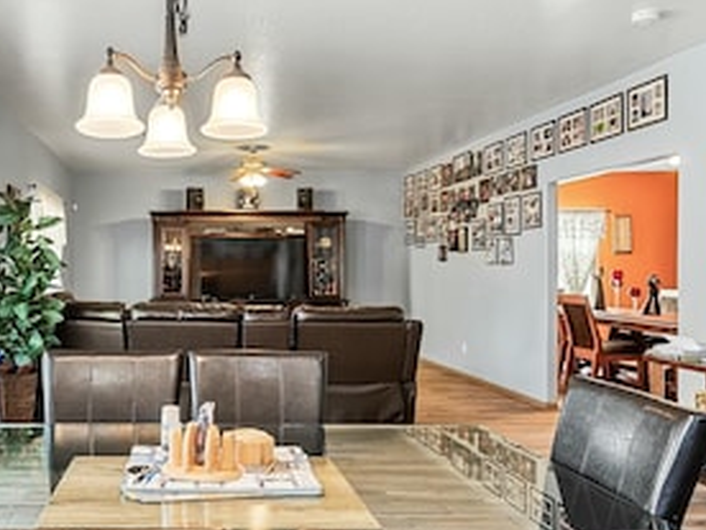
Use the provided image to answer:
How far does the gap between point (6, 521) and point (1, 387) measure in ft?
12.0

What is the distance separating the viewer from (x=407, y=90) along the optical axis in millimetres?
6083

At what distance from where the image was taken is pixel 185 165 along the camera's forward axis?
32.5ft

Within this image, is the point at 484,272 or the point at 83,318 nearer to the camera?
the point at 83,318

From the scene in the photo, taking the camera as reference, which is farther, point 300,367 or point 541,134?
point 541,134

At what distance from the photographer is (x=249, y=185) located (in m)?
8.49

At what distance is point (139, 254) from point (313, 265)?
7.70 feet

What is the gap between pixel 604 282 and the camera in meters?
9.81

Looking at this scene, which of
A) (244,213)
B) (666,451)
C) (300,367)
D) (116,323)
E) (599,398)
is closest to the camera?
(666,451)

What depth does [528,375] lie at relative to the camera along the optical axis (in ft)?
23.8

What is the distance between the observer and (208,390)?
101 inches

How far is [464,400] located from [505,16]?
12.8 ft

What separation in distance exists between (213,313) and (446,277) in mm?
4602

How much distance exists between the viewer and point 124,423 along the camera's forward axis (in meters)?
2.53

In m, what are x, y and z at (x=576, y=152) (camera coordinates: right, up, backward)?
(1.62, 0.85, -6.48)

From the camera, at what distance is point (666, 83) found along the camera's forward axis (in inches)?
214

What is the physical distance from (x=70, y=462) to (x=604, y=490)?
1312 mm

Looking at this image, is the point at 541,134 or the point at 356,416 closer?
the point at 356,416

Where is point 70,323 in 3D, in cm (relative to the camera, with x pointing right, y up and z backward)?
(-184, -39, -488)

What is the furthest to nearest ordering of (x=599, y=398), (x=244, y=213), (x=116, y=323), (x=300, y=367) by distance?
(x=244, y=213), (x=116, y=323), (x=300, y=367), (x=599, y=398)

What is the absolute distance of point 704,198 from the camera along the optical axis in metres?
5.12

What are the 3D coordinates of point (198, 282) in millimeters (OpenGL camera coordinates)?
(-2038, -237, -10094)

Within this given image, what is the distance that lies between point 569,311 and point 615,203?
2.23 meters
